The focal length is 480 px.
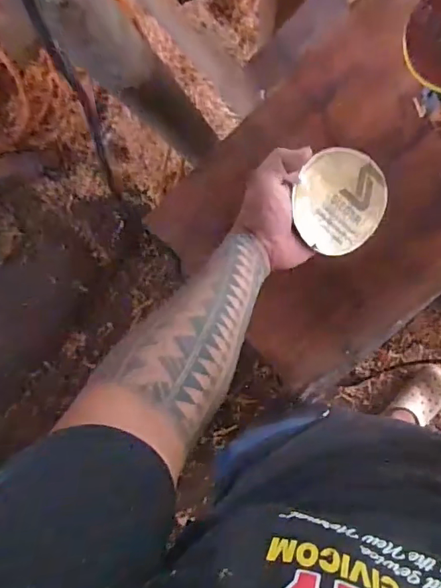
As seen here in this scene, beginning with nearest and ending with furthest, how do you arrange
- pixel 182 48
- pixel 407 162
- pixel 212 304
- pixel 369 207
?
pixel 212 304 < pixel 369 207 < pixel 407 162 < pixel 182 48

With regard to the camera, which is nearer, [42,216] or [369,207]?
[369,207]

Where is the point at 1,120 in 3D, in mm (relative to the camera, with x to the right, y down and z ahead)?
(-554, -446, 1451)

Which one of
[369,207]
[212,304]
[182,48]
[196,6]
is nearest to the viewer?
[212,304]

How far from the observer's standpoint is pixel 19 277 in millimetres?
1439

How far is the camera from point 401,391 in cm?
122.3

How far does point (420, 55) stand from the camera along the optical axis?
50.3 centimetres

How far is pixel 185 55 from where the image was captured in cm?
135.3

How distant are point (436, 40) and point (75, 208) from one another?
3.678 feet

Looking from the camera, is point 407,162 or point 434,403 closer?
point 407,162

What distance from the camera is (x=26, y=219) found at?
1.428 meters

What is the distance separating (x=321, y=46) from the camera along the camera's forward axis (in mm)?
636

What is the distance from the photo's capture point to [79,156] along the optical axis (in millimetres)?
1419

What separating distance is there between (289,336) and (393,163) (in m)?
0.264

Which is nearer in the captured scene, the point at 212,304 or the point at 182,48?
the point at 212,304

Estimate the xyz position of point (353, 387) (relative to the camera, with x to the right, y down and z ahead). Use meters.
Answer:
(0.372, 0.261, 1.268)

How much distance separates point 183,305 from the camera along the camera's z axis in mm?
442

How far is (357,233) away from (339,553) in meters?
0.404

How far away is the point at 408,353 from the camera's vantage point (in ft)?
4.038

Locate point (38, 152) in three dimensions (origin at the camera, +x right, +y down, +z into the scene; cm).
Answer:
(-45.5, -35.7, 140.9)

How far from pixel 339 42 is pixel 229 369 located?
46.3 centimetres

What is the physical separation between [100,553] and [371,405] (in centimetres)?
106.3

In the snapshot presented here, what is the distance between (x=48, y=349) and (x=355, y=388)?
2.777 feet
